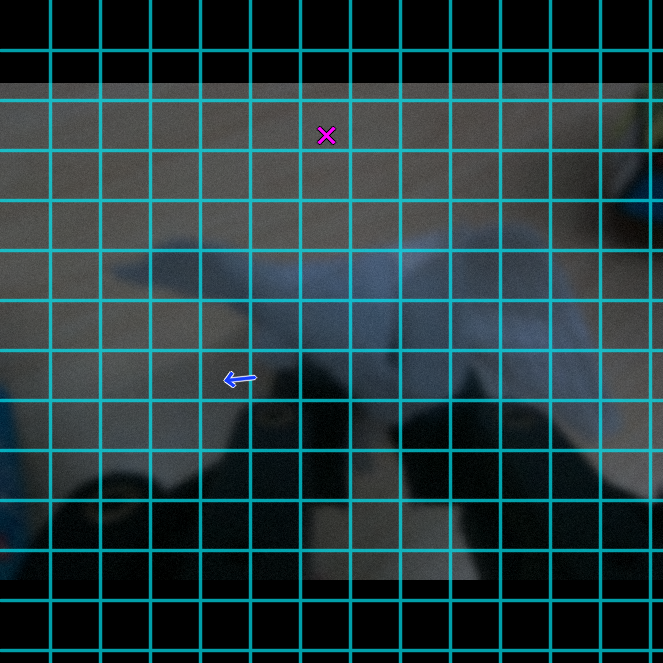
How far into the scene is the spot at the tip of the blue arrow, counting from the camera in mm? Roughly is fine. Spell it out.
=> one hundred forty millimetres
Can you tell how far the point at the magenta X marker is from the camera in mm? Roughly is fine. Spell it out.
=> two hundred five millimetres
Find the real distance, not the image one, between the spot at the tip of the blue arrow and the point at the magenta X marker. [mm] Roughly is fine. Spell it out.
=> one hundred twenty-seven millimetres
